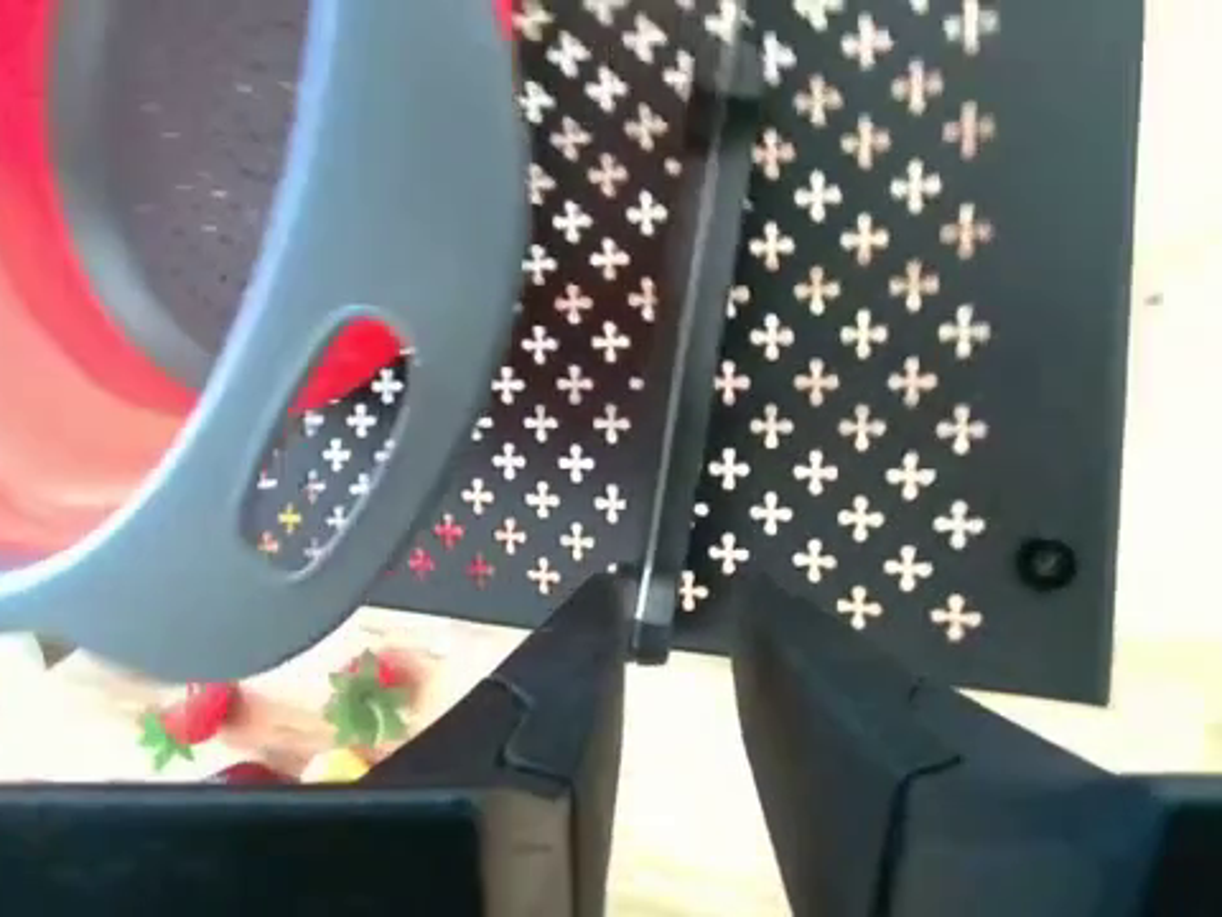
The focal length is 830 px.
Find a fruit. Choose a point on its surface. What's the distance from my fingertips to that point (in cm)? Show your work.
Where the fingertips would meet: at (691, 600), depth ≈ 10.9 cm
Fruit: at (176, 727), depth ≈ 40.5 cm
Ahead = object depth − fingertip depth = 40.5 − 10.9 = 29.6 cm
Right of the fingertips ≈ -22.5 cm
Down from the fingertips ≈ 11.4 cm
Distance = √(ahead² + right² + down²) = √(29.6² + (-22.5)² + 11.4²) = 38.9 cm
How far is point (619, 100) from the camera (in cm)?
15.5
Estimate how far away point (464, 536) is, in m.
0.181
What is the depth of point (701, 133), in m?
0.146
